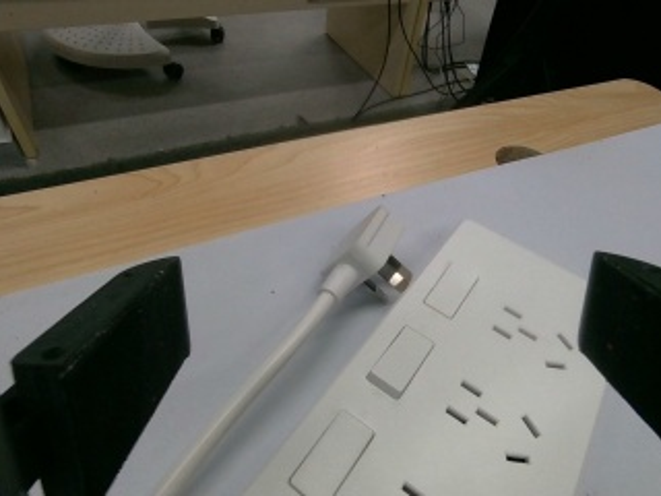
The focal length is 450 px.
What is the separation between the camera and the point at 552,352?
0.585 feet

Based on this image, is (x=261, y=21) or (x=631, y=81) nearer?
(x=631, y=81)

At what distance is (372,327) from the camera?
20.8cm

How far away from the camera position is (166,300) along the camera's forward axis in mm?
87

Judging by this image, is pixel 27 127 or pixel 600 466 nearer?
pixel 600 466

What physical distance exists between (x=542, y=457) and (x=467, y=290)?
0.231ft

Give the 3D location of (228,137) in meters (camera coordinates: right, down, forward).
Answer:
(-0.316, -0.342, 1.388)

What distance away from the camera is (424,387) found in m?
0.16

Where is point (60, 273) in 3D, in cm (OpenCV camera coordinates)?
(-14.3, 1.4, 23.7)

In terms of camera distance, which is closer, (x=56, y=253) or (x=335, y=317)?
(x=335, y=317)

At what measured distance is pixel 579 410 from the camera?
16.2 centimetres

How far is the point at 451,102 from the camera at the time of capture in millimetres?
1666

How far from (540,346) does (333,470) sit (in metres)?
0.10

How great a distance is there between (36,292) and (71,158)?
4.036 ft

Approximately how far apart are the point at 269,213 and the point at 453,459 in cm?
18.4

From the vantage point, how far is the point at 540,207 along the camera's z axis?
281 millimetres

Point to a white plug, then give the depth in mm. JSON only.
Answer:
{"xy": [370, 249], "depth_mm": 194}

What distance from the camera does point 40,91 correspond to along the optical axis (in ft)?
4.79
